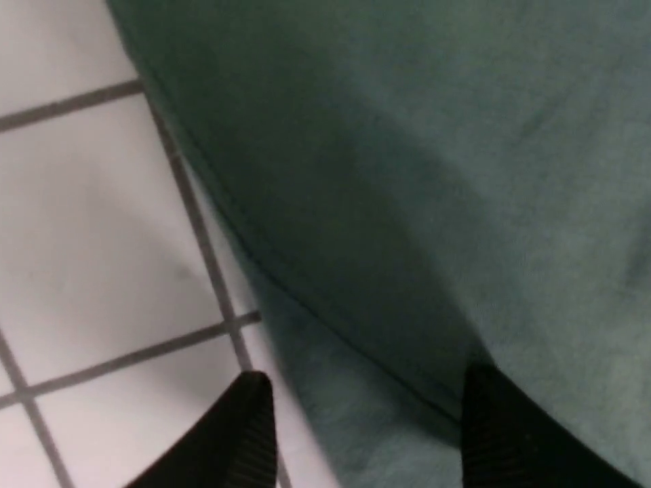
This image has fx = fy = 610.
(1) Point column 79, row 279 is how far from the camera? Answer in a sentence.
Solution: Point column 79, row 279 sits 4.5 inches from the camera.
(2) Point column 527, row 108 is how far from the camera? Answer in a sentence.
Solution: From the lens, point column 527, row 108 is about 4.7 inches away.
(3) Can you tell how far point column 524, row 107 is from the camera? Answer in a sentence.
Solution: From the lens, point column 524, row 107 is about 4.7 inches away.
